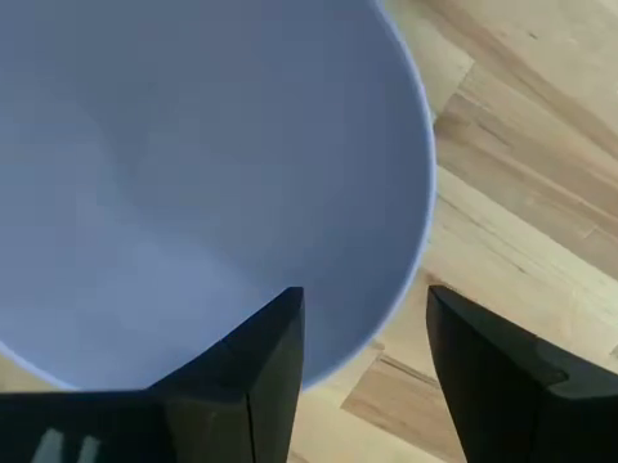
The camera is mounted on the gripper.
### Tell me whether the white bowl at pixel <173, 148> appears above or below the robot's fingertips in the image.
Above

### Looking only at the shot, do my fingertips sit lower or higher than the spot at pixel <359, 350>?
Higher

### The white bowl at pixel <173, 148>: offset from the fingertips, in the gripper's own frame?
Left by 3.1 in / up by 1.1 in / forward by 3.3 in

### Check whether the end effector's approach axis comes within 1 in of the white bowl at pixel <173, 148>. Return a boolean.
False

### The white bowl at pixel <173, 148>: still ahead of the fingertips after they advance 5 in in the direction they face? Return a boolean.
False

